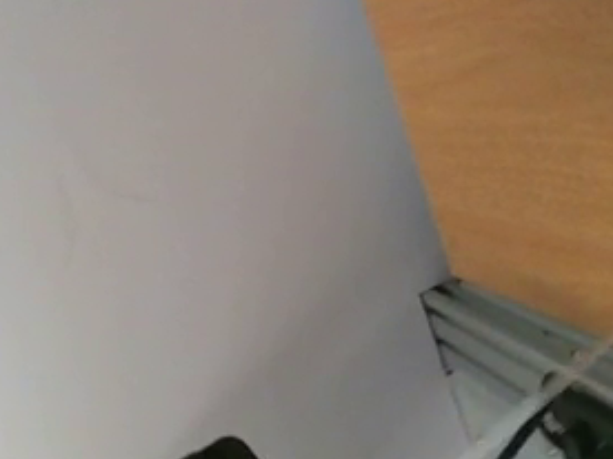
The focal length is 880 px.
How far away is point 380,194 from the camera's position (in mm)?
726

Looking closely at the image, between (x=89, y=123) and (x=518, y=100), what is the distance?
0.34m

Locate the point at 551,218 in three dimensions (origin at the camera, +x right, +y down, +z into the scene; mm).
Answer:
(133, -5, 477)

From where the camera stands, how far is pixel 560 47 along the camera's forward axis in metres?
0.41

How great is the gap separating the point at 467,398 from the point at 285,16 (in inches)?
13.53

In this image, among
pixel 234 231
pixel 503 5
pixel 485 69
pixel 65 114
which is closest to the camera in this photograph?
pixel 503 5

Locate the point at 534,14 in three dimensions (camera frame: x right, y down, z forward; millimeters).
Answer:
(105, -98, 415)

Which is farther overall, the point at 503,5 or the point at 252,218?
the point at 252,218

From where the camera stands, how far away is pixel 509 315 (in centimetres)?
59.0

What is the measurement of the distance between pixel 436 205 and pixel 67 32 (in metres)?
0.29

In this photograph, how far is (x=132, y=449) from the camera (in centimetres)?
70.1

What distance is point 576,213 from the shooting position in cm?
44.7

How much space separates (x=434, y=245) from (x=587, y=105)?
35.1 cm

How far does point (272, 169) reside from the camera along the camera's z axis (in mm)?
700

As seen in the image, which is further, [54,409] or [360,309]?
[360,309]

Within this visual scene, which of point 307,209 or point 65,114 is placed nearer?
point 65,114

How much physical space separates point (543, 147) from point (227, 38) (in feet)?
1.00

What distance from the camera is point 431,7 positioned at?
1.703ft

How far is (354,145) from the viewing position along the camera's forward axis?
28.09 inches

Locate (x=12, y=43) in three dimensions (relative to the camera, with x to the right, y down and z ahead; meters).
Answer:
(-0.210, -0.132, 0.640)

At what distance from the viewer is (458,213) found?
0.61 m

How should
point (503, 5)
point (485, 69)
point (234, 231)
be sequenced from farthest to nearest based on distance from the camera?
1. point (234, 231)
2. point (485, 69)
3. point (503, 5)

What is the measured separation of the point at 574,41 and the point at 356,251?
35.9 cm
